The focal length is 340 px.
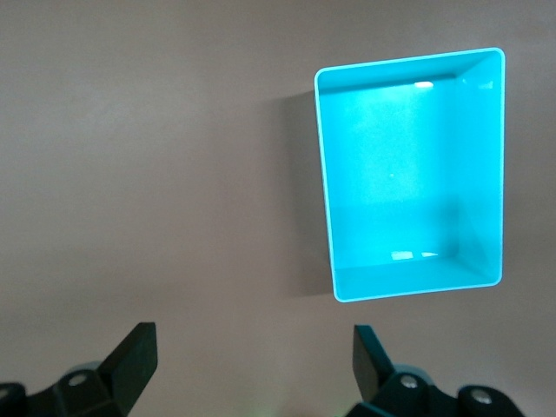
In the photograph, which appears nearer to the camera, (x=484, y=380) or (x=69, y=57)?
(x=69, y=57)

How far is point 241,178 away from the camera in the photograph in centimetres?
55.1

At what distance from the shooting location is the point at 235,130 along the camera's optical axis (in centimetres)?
53.6

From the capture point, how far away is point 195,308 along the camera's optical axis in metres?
0.596

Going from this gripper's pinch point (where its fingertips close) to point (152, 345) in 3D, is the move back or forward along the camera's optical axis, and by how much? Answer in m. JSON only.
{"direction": "back", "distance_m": 0.019}

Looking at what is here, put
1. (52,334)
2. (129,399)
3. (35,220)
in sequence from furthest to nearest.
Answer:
(52,334)
(35,220)
(129,399)

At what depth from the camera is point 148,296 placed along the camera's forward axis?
0.592 metres

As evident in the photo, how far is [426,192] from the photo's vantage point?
1.810ft

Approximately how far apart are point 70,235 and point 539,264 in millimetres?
805

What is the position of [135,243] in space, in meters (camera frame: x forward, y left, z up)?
(0.573, 0.248, -0.058)

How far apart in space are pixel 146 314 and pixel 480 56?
65.3 cm

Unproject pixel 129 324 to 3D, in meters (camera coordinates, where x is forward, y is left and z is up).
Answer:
(0.602, 0.271, -0.207)

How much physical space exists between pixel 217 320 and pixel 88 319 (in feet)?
0.769

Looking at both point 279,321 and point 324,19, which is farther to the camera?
point 279,321

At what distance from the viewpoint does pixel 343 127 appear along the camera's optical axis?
0.533 meters

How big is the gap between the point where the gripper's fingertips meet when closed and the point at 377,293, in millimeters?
359

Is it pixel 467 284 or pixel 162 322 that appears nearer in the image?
pixel 467 284

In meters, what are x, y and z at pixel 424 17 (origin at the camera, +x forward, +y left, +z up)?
(0.502, -0.218, 0.290)

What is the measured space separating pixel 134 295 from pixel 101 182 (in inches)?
8.03

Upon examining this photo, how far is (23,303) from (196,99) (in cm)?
47.8

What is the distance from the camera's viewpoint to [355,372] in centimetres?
14.0

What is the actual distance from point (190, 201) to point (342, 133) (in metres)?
0.272

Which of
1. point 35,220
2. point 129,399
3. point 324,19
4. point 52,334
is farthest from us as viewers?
point 52,334

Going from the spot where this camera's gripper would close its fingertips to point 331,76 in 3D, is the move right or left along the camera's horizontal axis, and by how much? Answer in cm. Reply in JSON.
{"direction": "right", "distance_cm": 8.0}

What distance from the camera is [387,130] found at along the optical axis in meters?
0.534

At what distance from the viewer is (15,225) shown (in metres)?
0.568

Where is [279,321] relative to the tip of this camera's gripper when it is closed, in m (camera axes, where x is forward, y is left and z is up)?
(0.436, -0.009, -0.140)
